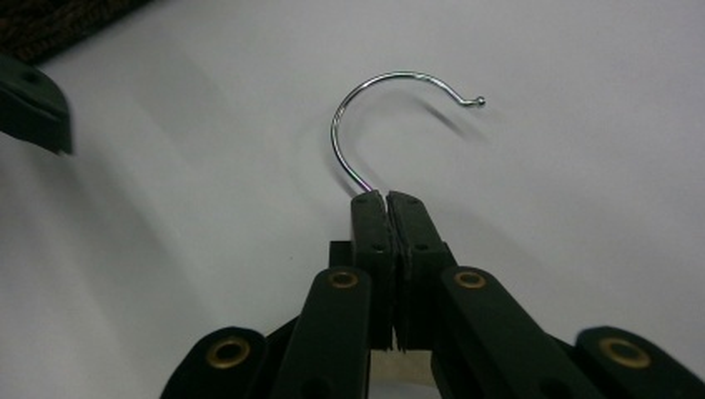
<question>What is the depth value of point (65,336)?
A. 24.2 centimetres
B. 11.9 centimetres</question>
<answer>B. 11.9 centimetres</answer>
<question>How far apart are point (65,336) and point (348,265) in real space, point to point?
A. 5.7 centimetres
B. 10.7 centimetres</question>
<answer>B. 10.7 centimetres</answer>
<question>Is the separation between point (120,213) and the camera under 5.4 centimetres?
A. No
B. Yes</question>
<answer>A. No</answer>
